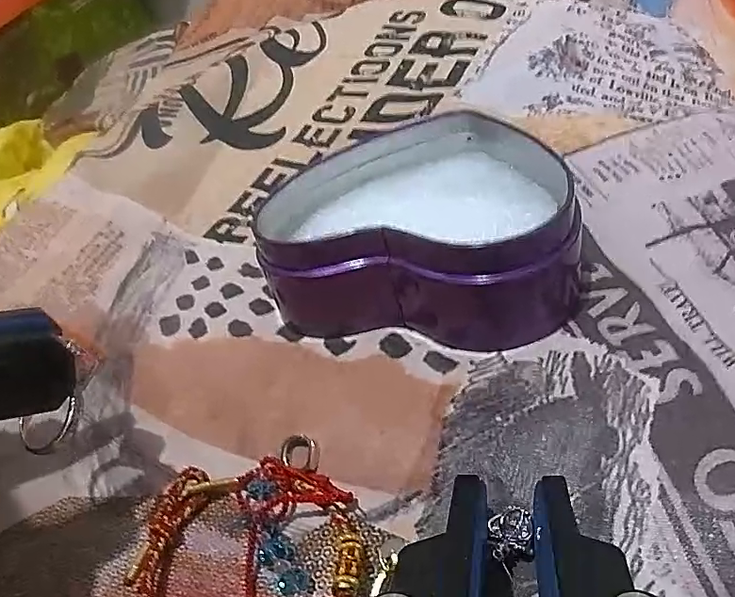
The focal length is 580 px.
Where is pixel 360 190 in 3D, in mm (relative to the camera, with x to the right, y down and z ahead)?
(-3, -38, 206)

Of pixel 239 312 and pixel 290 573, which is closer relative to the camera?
pixel 290 573

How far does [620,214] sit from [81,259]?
21.4 cm

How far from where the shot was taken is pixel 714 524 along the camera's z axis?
0.101 meters

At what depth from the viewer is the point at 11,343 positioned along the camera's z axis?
0.116 m

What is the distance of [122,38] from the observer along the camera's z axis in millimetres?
1532

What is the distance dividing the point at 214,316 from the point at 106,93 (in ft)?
3.380

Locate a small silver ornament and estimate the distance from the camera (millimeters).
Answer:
[513, 533], 117 millimeters

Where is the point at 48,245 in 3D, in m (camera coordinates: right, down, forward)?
(-0.142, -0.026, 0.228)

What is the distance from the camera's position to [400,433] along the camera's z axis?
14.8cm

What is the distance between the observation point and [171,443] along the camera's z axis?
16.5cm

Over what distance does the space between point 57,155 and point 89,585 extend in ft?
1.963

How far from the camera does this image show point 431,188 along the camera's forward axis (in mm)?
203

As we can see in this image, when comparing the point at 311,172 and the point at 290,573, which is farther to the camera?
the point at 311,172

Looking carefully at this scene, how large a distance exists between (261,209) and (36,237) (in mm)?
123

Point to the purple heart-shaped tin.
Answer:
(424, 237)

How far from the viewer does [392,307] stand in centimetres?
17.3

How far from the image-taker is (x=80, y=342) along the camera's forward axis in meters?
0.188

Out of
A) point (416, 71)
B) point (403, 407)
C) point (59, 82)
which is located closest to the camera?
point (403, 407)
